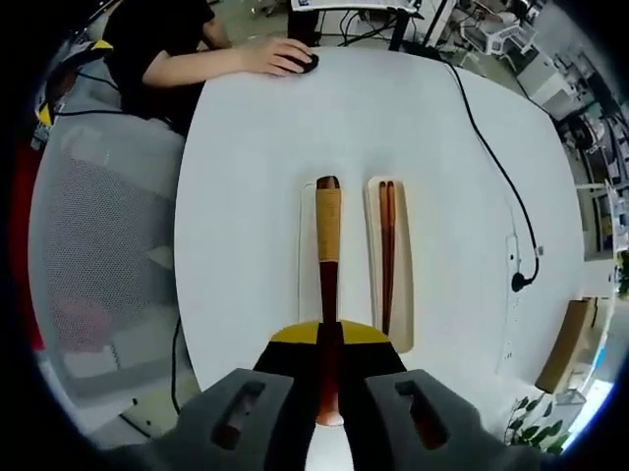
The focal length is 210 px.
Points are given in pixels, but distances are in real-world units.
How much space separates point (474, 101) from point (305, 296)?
1.784 feet

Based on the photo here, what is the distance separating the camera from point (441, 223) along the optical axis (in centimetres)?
27.8

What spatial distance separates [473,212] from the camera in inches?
11.10

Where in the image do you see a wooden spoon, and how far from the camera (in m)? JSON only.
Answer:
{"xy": [329, 284], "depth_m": 0.120}

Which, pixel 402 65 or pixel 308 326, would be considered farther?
pixel 402 65

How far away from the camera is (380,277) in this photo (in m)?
0.259

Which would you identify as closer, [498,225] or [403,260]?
[403,260]

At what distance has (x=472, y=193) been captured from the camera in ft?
0.940

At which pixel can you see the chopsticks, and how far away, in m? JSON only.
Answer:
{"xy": [388, 251], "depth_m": 0.262}

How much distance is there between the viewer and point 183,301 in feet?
0.832

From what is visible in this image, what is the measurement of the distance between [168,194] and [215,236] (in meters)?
0.155

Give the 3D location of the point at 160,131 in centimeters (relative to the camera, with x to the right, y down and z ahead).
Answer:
(-31.5, -18.7, 27.1)

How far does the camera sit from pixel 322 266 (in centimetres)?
12.3

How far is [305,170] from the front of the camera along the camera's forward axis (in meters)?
0.284

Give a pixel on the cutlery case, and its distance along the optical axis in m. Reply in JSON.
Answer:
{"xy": [307, 265], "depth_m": 0.266}

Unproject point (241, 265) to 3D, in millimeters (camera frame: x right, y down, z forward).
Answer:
(-114, 50, 264)

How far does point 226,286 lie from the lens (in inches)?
10.23

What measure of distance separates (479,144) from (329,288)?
0.408 metres

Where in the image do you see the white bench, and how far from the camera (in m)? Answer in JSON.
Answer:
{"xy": [246, 176], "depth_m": 0.282}

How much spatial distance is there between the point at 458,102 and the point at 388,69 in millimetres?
167

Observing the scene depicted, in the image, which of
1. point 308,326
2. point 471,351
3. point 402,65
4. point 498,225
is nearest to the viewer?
point 308,326
